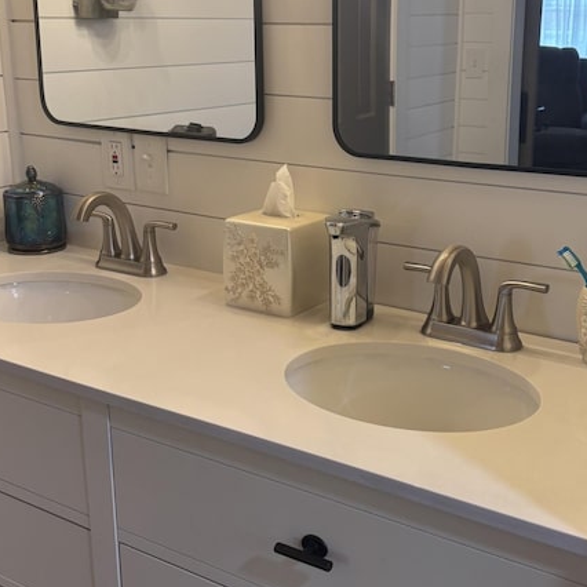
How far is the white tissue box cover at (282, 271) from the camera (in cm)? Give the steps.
Edges: (222, 264), (329, 264)
Actual span ≈ 18.0 cm
Apparent span = 329 − 222 = 107 px
Focal length ≈ 920 px
Distance from the camera = focal length × actual span / apparent span = 920 × 18.0 / 107 = 154.8 cm
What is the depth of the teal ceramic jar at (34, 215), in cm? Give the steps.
Edges: (32, 166), (32, 254)
Actual span ≈ 18.5 cm
Apparent span = 254 − 166 = 88 px
Distance from the camera = focal length × actual span / apparent span = 920 × 18.5 / 88 = 193.4 cm
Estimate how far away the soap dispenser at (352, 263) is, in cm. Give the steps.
Edges: (352, 209), (352, 330)
Actual span ≈ 19.3 cm
Apparent span = 330 − 209 = 121 px
Distance from the camera = focal length × actual span / apparent span = 920 × 19.3 / 121 = 146.7 cm
